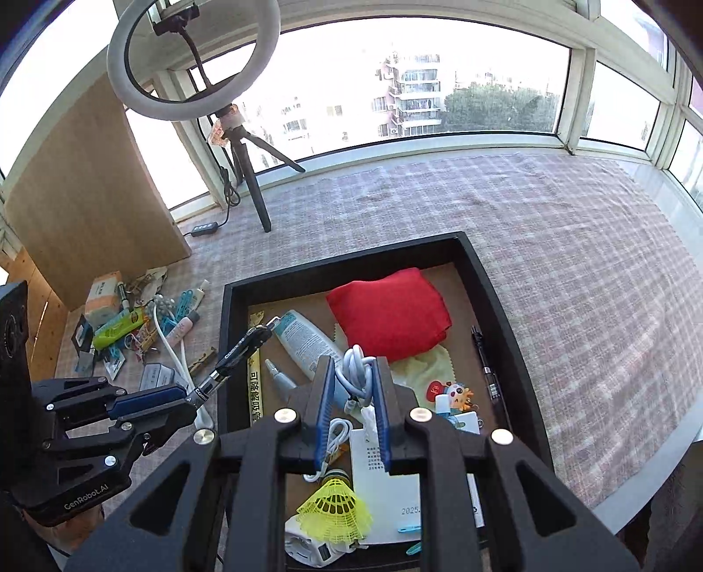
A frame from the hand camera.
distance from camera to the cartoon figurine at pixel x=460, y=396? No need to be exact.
24 centimeters.

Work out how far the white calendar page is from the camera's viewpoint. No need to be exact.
18 centimeters.

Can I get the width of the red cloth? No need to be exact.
11 centimeters.

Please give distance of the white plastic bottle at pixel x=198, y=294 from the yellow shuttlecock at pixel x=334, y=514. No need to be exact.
36 centimeters.

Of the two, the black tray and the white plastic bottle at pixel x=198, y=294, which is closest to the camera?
The black tray.

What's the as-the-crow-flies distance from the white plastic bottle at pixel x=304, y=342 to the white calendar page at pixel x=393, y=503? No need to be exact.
19 centimeters.

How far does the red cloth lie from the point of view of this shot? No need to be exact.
27 centimeters.

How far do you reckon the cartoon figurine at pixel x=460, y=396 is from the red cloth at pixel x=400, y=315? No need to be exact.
10 centimeters.

